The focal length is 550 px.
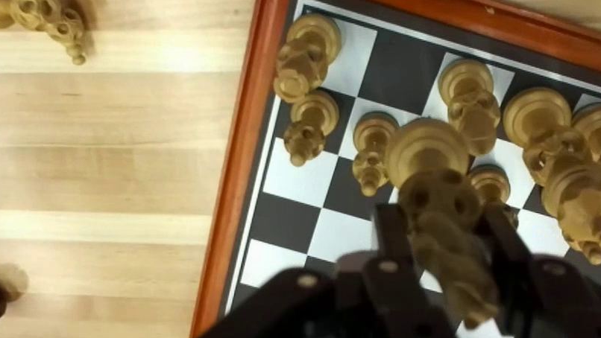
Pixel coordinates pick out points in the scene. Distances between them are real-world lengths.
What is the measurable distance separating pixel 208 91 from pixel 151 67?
0.037m

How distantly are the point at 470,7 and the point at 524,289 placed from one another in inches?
7.72

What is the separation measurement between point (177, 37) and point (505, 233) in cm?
24.8

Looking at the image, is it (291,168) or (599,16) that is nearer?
(599,16)

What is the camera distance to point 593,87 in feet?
0.933

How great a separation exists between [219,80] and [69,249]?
0.619 ft

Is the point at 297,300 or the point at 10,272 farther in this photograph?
the point at 10,272

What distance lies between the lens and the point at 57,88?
0.366m

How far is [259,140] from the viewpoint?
334mm

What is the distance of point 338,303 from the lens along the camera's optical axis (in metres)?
0.120

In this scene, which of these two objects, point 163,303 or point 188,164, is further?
point 163,303

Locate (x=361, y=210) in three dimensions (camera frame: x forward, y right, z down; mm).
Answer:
(347, 39, 27)

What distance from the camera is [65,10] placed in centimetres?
32.6

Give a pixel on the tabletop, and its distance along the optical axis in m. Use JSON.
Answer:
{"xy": [180, 57], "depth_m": 0.341}

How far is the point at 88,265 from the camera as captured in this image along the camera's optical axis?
431 millimetres

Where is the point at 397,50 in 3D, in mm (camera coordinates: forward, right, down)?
(295, 53, -65)

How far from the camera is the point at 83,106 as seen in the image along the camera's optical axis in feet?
1.208

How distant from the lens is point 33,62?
360 millimetres
